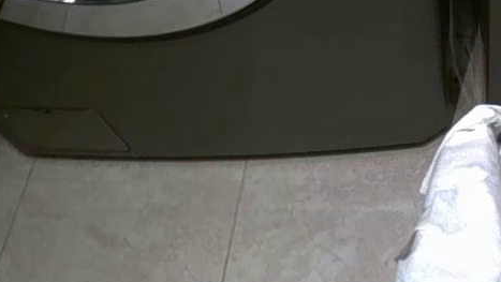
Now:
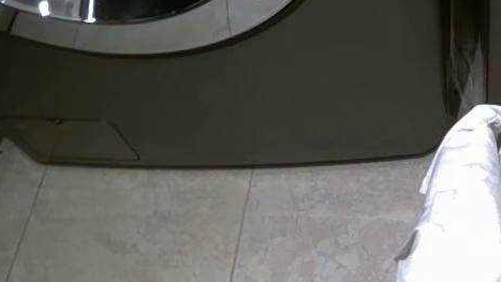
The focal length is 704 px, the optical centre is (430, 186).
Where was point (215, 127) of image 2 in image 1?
[206, 115]
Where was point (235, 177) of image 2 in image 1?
[228, 168]
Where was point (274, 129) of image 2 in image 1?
[267, 117]
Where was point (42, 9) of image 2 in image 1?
out of view
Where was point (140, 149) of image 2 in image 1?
[129, 139]
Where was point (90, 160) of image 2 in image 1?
[79, 151]
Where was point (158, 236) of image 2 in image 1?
[149, 229]
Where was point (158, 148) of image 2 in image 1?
[148, 138]
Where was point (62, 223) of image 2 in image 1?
[51, 216]
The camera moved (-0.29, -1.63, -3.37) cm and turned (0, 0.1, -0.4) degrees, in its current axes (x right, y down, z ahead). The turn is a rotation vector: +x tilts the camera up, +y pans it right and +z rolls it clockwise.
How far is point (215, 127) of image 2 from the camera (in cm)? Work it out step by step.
Match in image 1: (206, 115)
Lens distortion: small
With the camera's turn undone = (206, 115) rotated by (0, -0.1, 0.4) degrees = (205, 113)
Shift in y = 113 - 127 = -14 px
Pixels from centre = 113 - 186 = -73 px
Depth = (focal length * move down - pixels from centre * move ahead) / shift = (704 * (-1.63) - (-73) * (-3.37)) / (-14) = (-1147.52 - 246.01) / (-14) = -1393.53 / (-14) = 99.5 cm
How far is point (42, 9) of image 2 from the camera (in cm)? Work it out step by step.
Match in image 1: out of view, so can't triangulate
Depth ~ 75.5 cm
